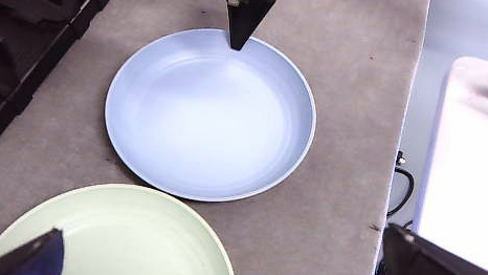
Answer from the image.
Input: Guess how far the plate near column 211, row 121 is from the lens.
a. 11.2 centimetres
b. 47.1 centimetres
c. 23.0 centimetres
Output: b.
Input: The plate near column 211, row 121: how wide?
a. 10.5 centimetres
b. 19.9 centimetres
Output: b.
